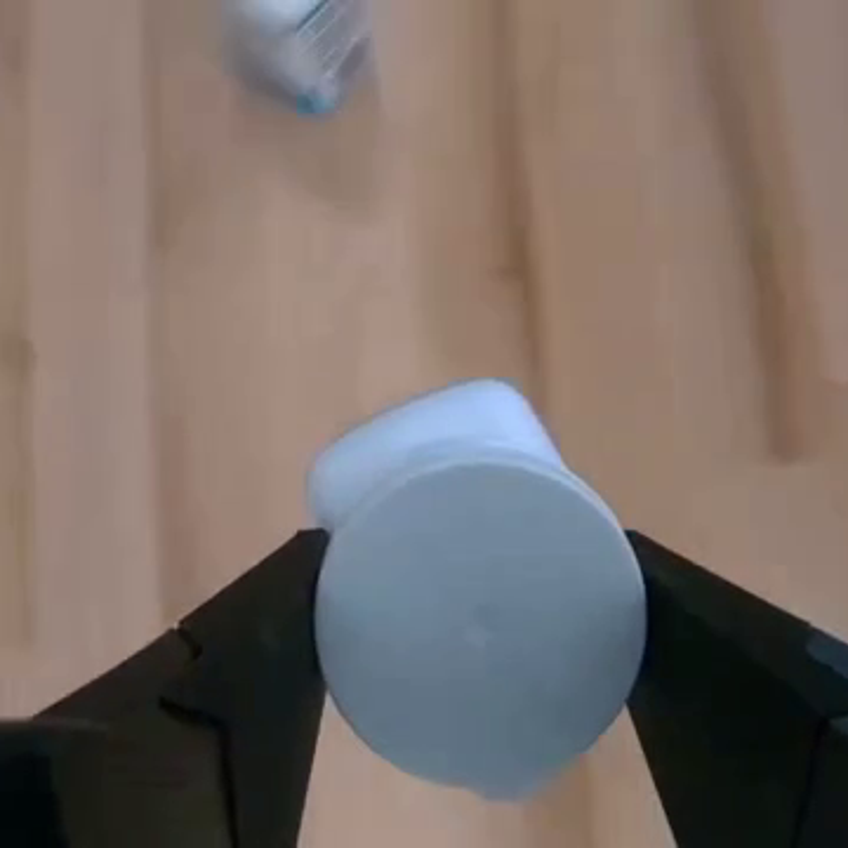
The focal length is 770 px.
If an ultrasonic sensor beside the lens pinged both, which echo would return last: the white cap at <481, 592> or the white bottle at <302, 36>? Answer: the white bottle
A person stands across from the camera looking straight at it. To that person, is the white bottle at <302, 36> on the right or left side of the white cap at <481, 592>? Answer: right
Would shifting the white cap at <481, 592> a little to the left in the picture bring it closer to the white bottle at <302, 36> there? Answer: yes
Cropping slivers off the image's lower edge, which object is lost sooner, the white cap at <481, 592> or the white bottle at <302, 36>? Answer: the white cap
